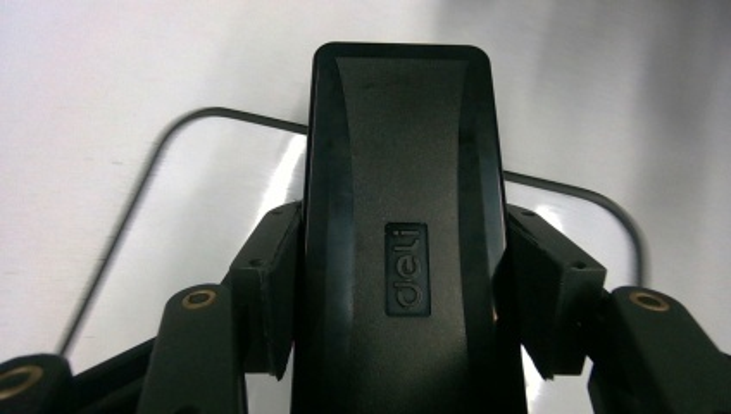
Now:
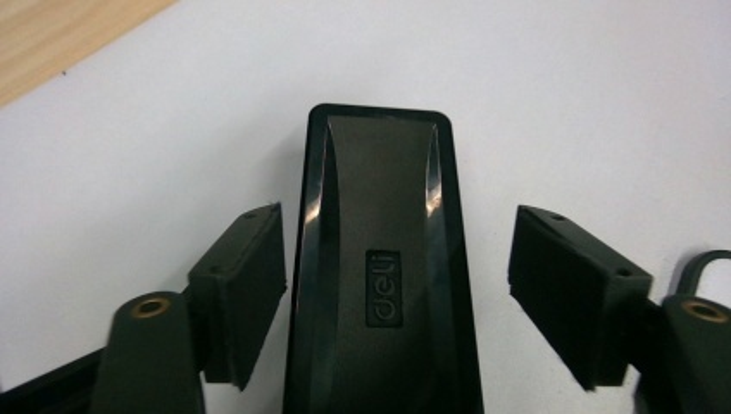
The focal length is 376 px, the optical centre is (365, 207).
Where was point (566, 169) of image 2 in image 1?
[63, 85]
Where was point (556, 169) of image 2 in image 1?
[51, 90]
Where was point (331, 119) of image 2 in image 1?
moved
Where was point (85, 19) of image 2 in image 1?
out of view
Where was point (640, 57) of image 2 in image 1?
out of view
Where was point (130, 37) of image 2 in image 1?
out of view
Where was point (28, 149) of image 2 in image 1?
out of view
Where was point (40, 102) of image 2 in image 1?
out of view
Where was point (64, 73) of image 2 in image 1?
out of view
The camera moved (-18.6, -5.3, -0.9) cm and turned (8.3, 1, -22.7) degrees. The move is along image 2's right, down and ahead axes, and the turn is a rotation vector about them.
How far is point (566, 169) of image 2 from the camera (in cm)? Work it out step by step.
In image 1: (63, 85)
Lens distortion: small
Without the rotation = (63, 85) rotated by (-8.3, -1, 22.7) degrees = (127, 38)
Disparity in x = 127 - 566 = -439 px
Pixels from centre = 127 - 365 = -238 px
Depth = (focal length · move right - pixels from centre · move ahead) / disparity = (376 · (-18.6) - (-238) · (-0.9)) / (-439) = (-6993.6 - 214.2) / (-439) = -7207.8 / (-439) = 16.4 cm
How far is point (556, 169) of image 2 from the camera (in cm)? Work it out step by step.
In image 1: (51, 90)
Lens distortion: small
Without the rotation = (51, 90) rotated by (-8.3, -1, 22.7) degrees = (114, 38)
Disparity in x = 114 - 556 = -442 px
Pixels from centre = 114 - 365 = -251 px
Depth = (focal length · move right - pixels from centre · move ahead) / disparity = (376 · (-18.6) - (-251) · (-0.9)) / (-442) = (-6993.6 - 225.9) / (-442) = -7219.5 / (-442) = 16.3 cm
